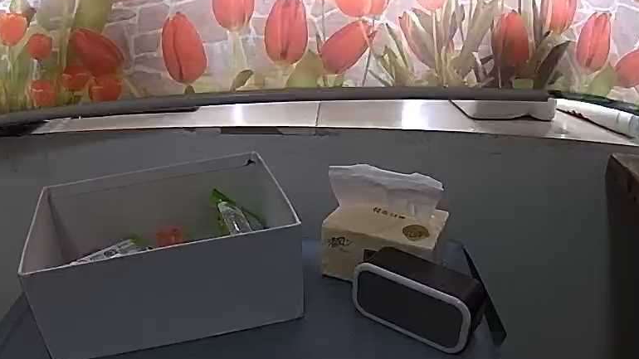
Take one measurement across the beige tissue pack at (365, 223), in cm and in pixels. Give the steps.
Physical size ≈ 13.4 cm
Opposite edges: (326, 218), (440, 234)
Size in pixels = √((440 - 326)² + (234 - 218)²) = 115 px
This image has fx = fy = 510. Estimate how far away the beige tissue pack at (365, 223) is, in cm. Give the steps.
Depth = focal length · physical size / size in pixels = 510 · 13.4 / 115 = 59.4 cm
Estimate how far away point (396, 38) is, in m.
0.66
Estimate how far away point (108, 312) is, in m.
0.47
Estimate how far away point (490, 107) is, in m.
0.74
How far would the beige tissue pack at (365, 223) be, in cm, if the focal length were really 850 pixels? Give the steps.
Depth = focal length · physical size / size in pixels = 850 · 13.4 / 115 = 99.0 cm
